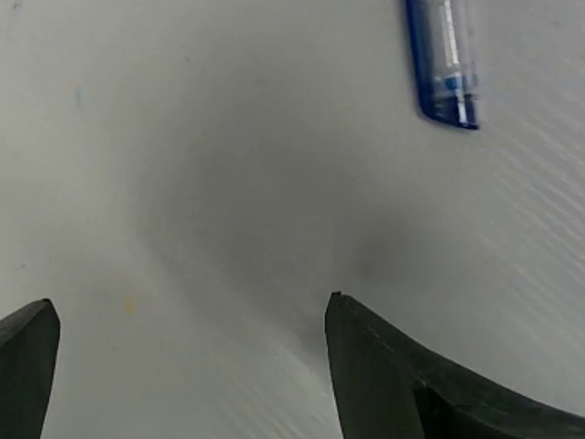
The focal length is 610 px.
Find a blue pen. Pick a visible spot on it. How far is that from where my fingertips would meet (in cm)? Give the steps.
Where the fingertips would meet: at (190, 311), depth ≈ 14.9 cm
Blue pen: at (436, 0), depth ≈ 14.0 cm
Forward = object depth - fingertip depth = 14.0 - 14.9 = -0.9 cm
Right of the fingertips ≈ 5.7 cm
Down from the fingertips ≈ -7.3 cm
Total distance = √(forward² + right² + down²) = √((-0.9)² + 5.7² + (-7.3)²) = 9.3 cm
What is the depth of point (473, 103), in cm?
14.0
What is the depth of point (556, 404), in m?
0.14
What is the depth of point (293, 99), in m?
0.16
